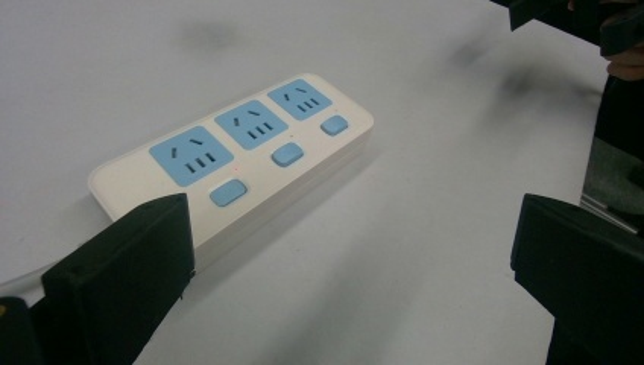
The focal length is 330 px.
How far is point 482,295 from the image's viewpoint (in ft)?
0.636

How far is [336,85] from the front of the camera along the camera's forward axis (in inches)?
11.54

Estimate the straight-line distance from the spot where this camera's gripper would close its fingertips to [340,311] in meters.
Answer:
0.086

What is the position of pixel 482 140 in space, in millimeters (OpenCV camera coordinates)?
(137, -36, 282)

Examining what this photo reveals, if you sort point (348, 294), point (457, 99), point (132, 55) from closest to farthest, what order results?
point (348, 294), point (132, 55), point (457, 99)

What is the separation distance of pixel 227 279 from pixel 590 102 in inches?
16.07

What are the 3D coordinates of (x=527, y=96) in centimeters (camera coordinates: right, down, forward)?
(21.3, -8.9, 33.9)

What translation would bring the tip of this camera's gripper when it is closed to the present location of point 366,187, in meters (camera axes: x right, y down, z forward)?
(0.021, -0.004, 0.115)

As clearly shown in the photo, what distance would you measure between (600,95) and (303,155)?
0.378 m

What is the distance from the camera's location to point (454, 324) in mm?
181

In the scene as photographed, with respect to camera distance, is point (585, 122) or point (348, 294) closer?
point (348, 294)

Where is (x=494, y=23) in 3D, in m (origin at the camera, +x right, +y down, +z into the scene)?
(0.227, -0.210, 0.432)

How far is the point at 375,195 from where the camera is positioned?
0.226 m

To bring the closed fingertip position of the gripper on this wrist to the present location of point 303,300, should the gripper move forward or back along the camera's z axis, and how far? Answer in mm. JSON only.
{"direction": "forward", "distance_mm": 61}

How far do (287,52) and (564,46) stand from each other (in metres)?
0.374

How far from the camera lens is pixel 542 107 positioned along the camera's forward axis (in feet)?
1.087

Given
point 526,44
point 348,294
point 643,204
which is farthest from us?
point 643,204

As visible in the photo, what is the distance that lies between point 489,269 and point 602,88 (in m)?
0.322

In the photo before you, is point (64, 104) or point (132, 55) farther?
point (132, 55)

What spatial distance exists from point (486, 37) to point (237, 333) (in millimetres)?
428

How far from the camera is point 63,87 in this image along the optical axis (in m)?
0.237

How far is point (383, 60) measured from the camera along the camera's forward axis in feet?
1.091

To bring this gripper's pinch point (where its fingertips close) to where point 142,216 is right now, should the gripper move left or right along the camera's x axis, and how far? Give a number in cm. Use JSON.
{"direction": "left", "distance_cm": 5.0}

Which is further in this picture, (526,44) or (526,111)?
(526,44)

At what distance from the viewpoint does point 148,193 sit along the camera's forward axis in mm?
165

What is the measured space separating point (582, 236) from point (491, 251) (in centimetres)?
16.8

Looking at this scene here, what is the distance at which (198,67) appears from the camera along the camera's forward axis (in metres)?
0.276
